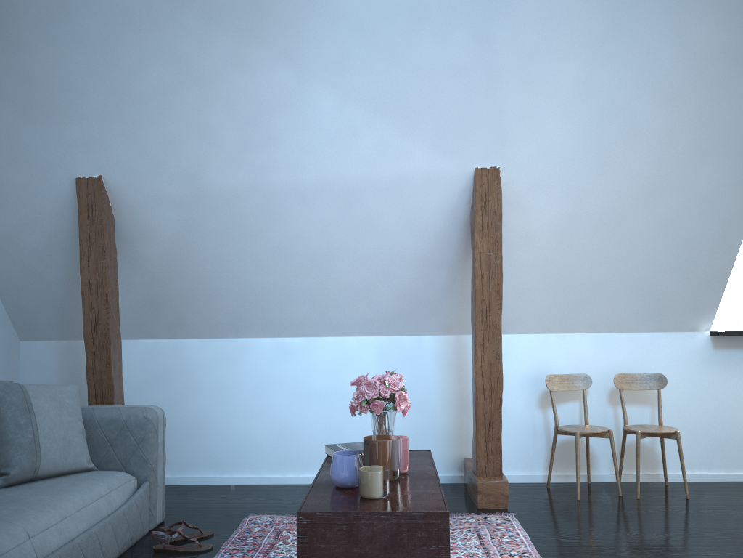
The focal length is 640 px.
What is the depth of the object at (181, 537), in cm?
294.3
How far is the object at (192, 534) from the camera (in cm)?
310.1
